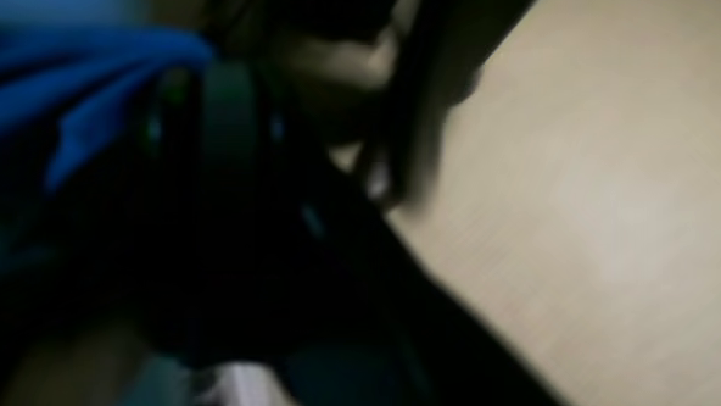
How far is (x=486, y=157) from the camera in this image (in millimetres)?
1280

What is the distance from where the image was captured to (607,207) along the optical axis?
1.296 meters

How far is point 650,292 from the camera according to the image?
1254 millimetres

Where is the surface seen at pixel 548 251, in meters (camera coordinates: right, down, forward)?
(0.313, 0.083, 1.239)

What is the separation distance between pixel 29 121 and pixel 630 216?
1.218 metres

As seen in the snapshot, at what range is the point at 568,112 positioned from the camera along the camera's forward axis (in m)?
1.357

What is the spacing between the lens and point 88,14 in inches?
12.33

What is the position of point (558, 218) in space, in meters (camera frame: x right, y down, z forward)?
(0.337, 0.026, 1.266)

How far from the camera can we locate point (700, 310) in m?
1.264

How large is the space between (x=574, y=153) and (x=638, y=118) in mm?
162

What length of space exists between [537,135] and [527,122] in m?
0.031

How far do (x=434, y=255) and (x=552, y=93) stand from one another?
423 mm

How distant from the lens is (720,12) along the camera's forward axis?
154.7 centimetres

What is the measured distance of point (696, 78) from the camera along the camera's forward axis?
1458 mm

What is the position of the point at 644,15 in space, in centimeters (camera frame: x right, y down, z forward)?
(57.2, -39.1, 149.8)

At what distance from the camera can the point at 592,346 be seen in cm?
119.6
